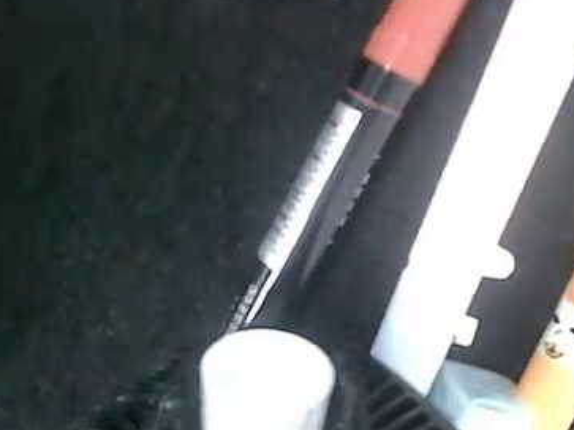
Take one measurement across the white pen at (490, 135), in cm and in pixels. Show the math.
True span ≈ 1.3 cm
Edge pixels: (462, 124), (538, 155)
Span in the image = √((538 − 462)² + (155 − 124)²) = 82 px
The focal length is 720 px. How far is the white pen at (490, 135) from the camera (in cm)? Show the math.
Distance = focal length × true span ÷ span in the image = 720 × 1.3 ÷ 82 = 11.4 cm
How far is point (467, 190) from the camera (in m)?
0.120
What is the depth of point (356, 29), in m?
0.116
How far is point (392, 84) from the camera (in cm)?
11.5
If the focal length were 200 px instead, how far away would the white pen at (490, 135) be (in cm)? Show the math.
Distance = focal length × true span ÷ span in the image = 200 × 1.3 ÷ 82 = 3.2 cm
